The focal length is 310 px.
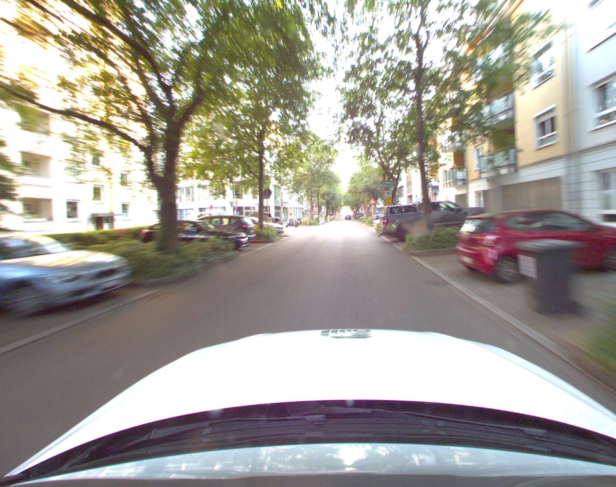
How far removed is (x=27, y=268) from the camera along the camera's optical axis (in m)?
5.91

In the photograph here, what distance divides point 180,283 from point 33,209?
2070cm

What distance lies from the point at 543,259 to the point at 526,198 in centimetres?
1322

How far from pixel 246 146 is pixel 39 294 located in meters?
14.8

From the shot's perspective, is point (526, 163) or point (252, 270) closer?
point (252, 270)

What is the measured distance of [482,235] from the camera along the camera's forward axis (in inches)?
245

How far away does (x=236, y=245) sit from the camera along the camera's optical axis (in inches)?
501

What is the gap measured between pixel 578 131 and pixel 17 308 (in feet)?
53.8

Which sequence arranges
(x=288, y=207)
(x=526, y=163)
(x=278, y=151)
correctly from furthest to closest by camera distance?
(x=288, y=207) > (x=278, y=151) > (x=526, y=163)

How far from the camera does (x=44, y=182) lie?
2157cm

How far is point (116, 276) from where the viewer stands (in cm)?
669

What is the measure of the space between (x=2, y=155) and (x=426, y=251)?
1754 cm

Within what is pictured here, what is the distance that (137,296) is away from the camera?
7.10m

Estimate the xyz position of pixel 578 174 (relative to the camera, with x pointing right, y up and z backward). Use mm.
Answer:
(10230, 2514, -10357)

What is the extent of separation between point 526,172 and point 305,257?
11.7m

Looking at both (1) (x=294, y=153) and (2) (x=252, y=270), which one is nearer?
(2) (x=252, y=270)

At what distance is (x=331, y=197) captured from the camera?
70.5 m

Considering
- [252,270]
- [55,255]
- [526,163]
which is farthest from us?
[526,163]

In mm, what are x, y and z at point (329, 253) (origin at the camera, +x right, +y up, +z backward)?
(920, -350, -12106)

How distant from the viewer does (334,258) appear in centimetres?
1052

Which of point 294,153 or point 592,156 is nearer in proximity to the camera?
point 592,156

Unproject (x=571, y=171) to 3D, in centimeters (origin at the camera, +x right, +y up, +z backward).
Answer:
(1038, 275, -1082)

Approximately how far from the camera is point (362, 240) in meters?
17.5
